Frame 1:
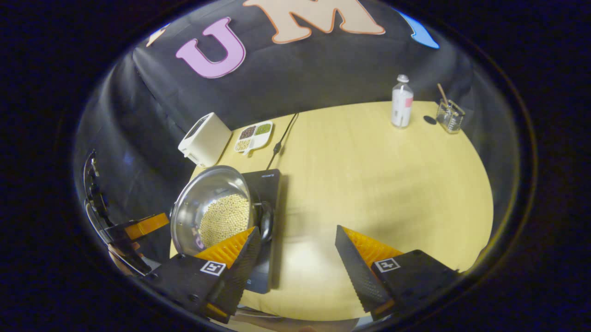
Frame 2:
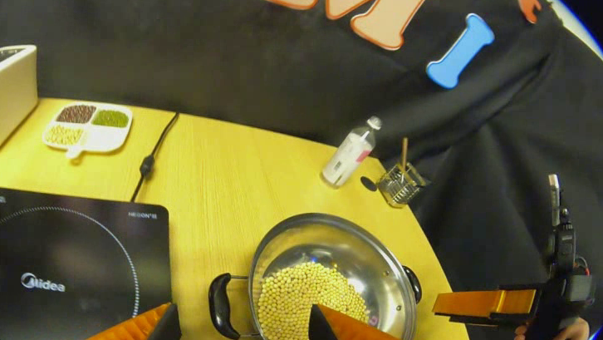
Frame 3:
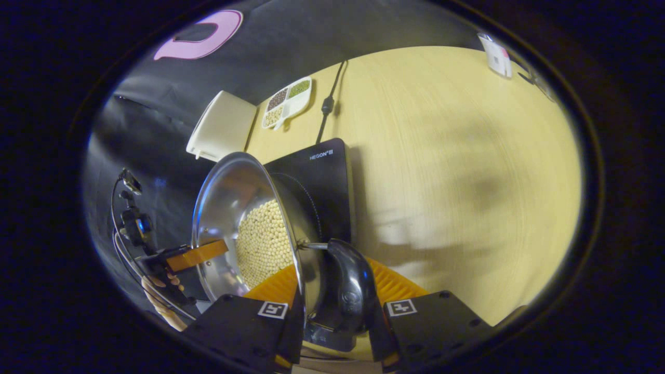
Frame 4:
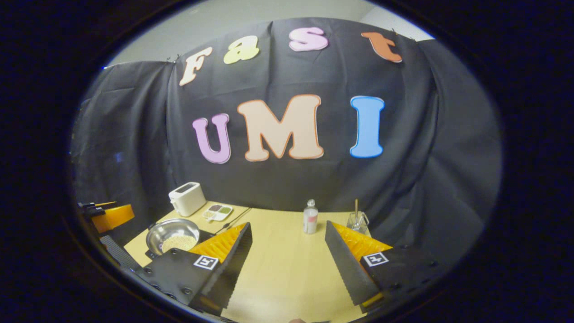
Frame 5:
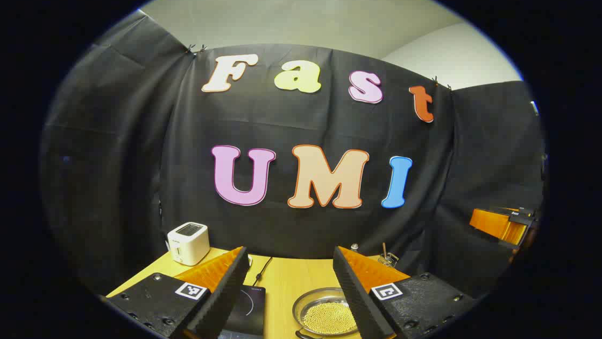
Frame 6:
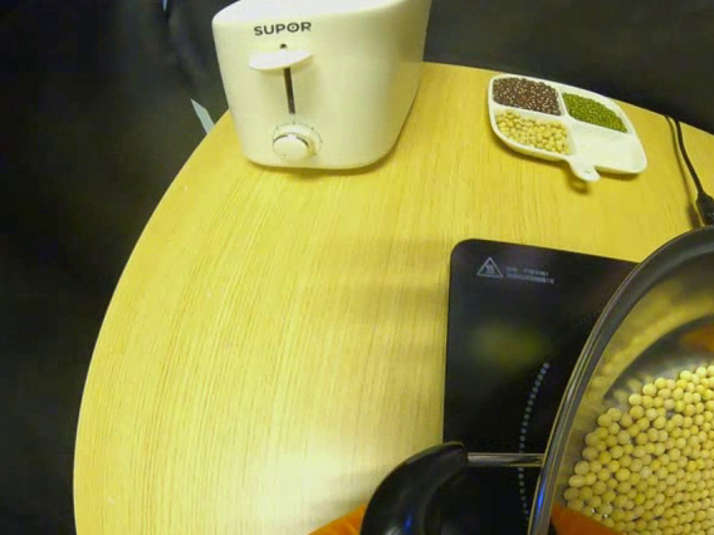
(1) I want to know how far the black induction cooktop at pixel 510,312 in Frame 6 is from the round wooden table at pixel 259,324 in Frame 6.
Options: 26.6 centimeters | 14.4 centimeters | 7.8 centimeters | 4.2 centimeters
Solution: 14.4 centimeters
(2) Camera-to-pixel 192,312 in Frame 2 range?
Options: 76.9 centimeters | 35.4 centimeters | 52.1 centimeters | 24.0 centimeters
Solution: 24.0 centimeters
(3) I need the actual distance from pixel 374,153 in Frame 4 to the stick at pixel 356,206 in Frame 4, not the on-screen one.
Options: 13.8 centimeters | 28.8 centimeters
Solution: 28.8 centimeters
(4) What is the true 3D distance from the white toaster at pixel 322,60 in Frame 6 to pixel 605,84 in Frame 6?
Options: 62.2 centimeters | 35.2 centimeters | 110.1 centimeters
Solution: 35.2 centimeters
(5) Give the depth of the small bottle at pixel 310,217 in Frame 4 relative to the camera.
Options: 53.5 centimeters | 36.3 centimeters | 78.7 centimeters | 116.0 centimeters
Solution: 53.5 centimeters
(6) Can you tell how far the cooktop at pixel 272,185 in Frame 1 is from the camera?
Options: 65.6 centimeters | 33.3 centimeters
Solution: 33.3 centimeters
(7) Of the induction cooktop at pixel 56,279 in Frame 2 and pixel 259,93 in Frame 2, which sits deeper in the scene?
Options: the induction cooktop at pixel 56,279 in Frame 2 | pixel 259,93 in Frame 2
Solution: pixel 259,93 in Frame 2
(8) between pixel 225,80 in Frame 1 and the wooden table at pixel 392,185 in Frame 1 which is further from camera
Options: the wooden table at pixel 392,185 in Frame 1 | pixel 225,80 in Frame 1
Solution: pixel 225,80 in Frame 1
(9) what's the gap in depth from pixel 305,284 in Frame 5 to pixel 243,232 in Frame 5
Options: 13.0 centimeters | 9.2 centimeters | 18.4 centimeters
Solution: 18.4 centimeters
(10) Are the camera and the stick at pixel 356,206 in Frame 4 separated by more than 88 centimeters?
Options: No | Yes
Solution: No
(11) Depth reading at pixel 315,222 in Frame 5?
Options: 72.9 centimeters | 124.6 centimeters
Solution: 72.9 centimeters
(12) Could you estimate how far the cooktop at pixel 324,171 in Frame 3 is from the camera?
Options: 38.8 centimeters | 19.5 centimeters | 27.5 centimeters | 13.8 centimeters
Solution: 19.5 centimeters
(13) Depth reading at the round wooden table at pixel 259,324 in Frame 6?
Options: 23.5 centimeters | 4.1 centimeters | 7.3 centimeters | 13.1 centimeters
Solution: 23.5 centimeters
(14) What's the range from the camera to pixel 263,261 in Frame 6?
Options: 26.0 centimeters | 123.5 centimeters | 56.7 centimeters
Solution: 26.0 centimeters
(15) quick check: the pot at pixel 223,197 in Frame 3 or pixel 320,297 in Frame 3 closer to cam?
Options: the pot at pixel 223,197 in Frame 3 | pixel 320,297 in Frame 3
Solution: pixel 320,297 in Frame 3
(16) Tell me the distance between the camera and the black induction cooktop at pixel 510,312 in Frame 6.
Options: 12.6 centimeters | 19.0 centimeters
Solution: 19.0 centimeters
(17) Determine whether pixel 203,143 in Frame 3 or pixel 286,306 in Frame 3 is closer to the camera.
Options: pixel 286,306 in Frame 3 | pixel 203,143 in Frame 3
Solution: pixel 286,306 in Frame 3
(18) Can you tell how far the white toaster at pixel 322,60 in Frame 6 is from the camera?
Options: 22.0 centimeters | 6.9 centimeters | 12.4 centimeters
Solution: 22.0 centimeters
